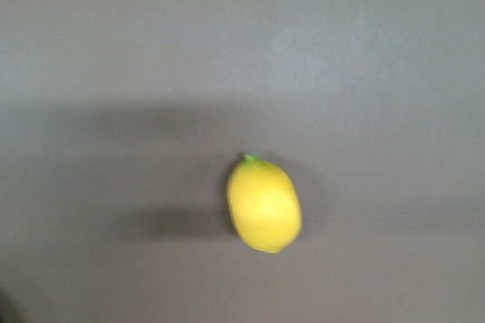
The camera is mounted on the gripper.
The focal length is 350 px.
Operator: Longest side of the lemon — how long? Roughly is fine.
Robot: Around 94 mm long.
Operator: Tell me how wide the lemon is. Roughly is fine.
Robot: 62 mm, roughly.
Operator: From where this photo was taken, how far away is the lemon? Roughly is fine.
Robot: That's 298 mm.
